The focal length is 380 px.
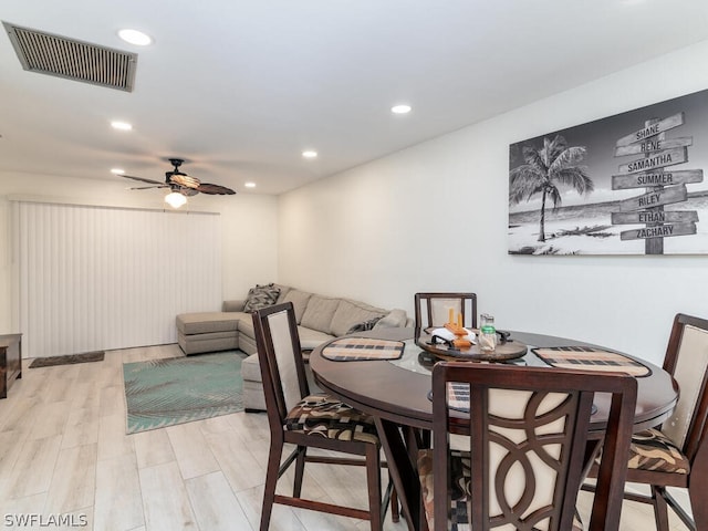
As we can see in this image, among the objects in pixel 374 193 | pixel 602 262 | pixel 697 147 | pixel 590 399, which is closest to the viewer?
pixel 590 399

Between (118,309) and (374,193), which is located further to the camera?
(118,309)

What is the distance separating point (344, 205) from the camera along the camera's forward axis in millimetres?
4871

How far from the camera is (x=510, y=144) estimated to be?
2.88 metres

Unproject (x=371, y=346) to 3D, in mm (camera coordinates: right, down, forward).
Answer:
(89, 424, 2006)

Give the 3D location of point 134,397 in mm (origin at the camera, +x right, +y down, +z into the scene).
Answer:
(-2025, 1219, 3545)

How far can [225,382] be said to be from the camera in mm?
4043

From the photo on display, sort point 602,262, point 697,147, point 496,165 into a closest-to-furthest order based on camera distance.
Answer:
point 697,147, point 602,262, point 496,165

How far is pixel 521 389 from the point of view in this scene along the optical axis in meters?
0.88

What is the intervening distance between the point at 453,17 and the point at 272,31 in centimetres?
85

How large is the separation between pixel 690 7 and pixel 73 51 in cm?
297

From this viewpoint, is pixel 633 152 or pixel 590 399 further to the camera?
pixel 633 152

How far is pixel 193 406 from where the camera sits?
335cm

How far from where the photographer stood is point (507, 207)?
2922 mm

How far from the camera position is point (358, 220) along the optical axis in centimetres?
459

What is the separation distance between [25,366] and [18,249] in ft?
4.83

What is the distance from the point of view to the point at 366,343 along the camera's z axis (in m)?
2.08

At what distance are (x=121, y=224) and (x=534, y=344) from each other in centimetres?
558

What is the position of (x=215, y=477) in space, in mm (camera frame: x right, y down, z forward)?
(-818, 1247, 2264)

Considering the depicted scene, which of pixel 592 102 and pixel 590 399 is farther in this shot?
pixel 592 102

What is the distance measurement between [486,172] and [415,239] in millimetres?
946

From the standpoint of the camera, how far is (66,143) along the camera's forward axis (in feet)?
11.8

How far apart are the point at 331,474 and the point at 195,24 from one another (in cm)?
252
